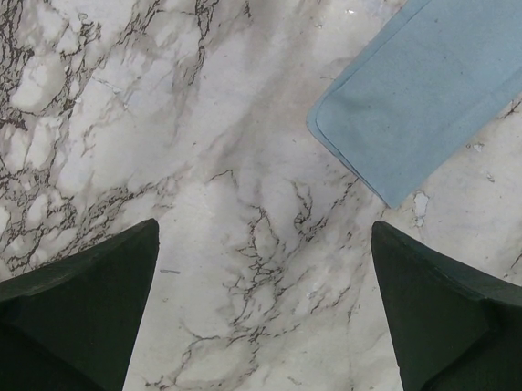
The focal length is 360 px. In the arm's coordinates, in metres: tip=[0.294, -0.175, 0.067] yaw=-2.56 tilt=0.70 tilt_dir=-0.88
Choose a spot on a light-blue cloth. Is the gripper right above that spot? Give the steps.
Light-blue cloth: pixel (483, 27)
Spot straight below the gripper: (277, 202)
Gap right in the image ≈ 0.101 m
Gap up in the image ≈ 0.090 m
Image right, in the arm's axes = (cos(yaw), sin(yaw)) = (cos(-2.56), sin(-2.56)) = (-0.836, -0.549)
Image up, in the arm's axes = (-sin(yaw), cos(yaw)) = (0.549, -0.836)
Move = gap right · image right + gap up · image up = 0.101 · (-0.836, -0.549) + 0.090 · (0.549, -0.836) = (-0.035, -0.131) m
New position = tip + move = (0.294, -0.175) + (-0.035, -0.131) = (0.259, -0.306) m
Distance to move = √((-0.035)² + (-0.131)²) = 0.136 m
Lined up (within 0.02 m)? 0.136 ≥ 0.02, so no
